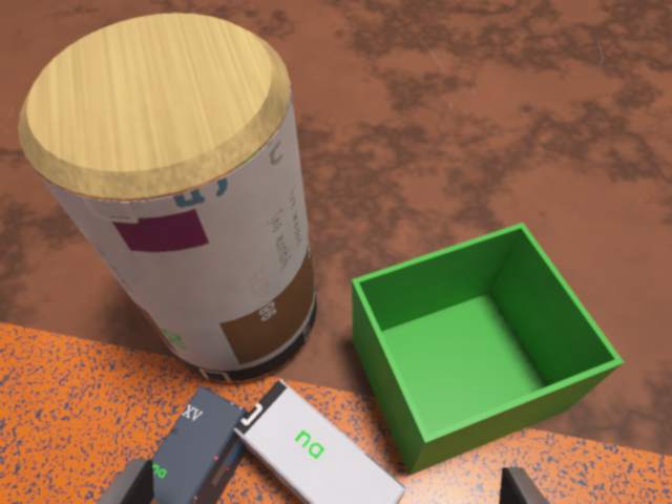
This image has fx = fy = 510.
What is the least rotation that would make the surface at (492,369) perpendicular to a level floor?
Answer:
90 deg.
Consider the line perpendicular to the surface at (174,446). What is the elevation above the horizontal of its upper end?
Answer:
90 deg.
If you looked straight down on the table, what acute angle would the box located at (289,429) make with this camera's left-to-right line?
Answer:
40 deg.
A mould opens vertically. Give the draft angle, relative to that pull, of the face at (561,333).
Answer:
0 deg.
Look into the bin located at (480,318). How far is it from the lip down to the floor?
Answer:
5 centimetres.
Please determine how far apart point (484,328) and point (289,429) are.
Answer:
10 centimetres.
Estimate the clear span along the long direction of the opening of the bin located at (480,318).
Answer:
6 centimetres.
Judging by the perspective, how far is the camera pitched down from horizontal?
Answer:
56 deg.
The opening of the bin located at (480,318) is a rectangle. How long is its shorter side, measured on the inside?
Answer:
5 centimetres.
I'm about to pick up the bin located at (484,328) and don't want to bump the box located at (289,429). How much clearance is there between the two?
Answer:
1 centimetre.
